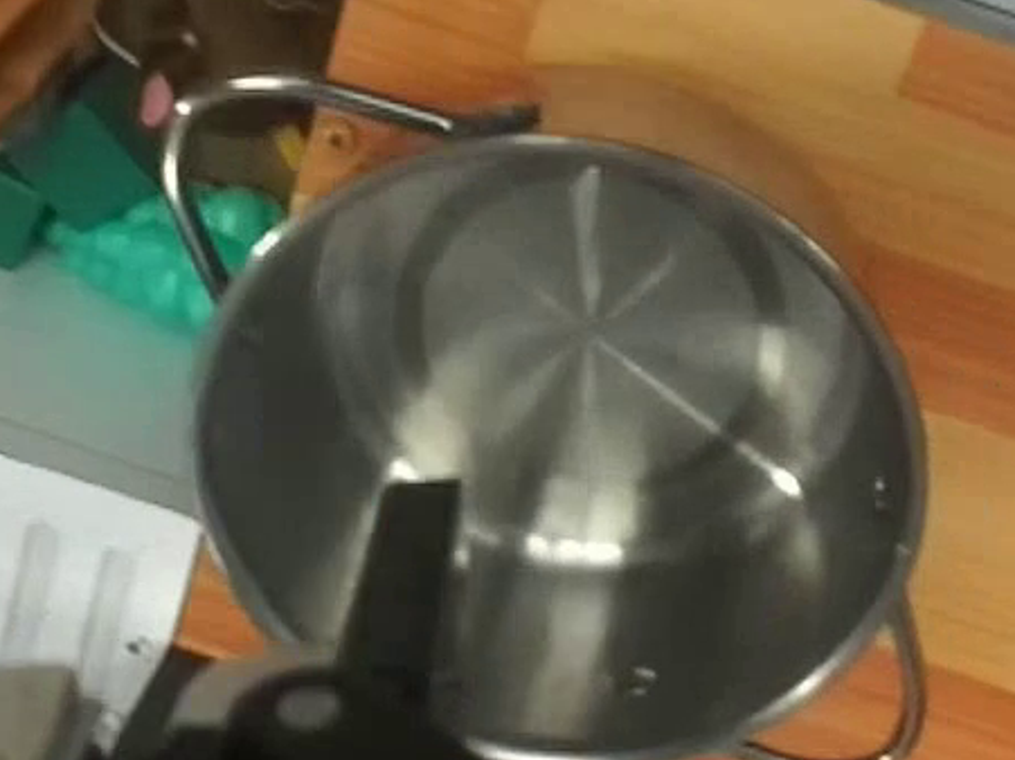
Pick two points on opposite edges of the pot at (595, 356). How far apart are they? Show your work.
Actual span: about 13.6 cm
Opposite edges: (196, 413), (924, 442)
Span in pixels = sqrt((924 - 196)^2 + (442 - 413)^2) = 729 px
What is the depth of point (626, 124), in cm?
30.2
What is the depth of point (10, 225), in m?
0.463
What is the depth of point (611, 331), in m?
0.345
